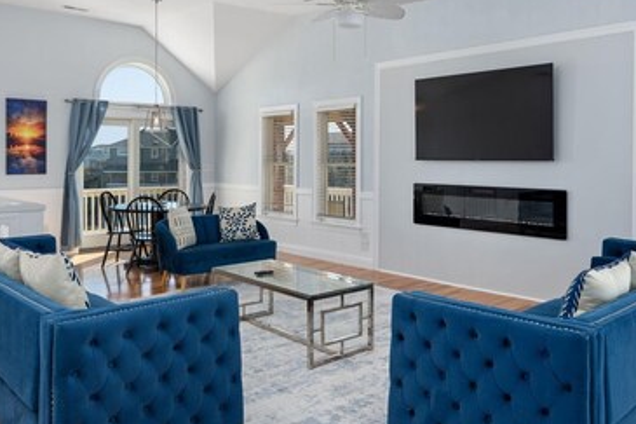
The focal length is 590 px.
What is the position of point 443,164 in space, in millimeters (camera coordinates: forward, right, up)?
(6157, 1292, 498)

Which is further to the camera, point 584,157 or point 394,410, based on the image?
point 584,157

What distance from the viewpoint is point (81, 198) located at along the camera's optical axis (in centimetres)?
809

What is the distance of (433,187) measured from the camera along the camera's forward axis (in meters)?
6.28

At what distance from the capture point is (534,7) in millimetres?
5355

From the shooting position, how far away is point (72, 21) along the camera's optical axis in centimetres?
774

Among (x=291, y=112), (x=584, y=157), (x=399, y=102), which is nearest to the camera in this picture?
(x=584, y=157)

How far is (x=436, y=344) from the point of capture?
2.48 metres

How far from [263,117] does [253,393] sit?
18.1 ft

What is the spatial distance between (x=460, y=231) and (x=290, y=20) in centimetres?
377

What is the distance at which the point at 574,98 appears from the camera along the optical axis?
5175mm

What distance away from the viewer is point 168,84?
8828mm

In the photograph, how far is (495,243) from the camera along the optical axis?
19.1ft

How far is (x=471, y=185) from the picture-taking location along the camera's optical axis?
5.94 m

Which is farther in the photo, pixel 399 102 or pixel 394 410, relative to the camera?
pixel 399 102

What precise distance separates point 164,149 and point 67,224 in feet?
6.30

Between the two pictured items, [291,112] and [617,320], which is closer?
[617,320]

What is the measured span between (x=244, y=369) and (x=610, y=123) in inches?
140

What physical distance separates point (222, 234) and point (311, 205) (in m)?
1.86

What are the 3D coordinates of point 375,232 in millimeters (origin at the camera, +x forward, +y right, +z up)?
(6938, 659, -225)

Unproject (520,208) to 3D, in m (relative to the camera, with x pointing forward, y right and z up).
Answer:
(5.60, 1.88, 0.05)

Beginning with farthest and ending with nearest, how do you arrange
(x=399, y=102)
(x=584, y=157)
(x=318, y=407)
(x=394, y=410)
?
(x=399, y=102)
(x=584, y=157)
(x=318, y=407)
(x=394, y=410)

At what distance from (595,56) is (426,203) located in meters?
2.20
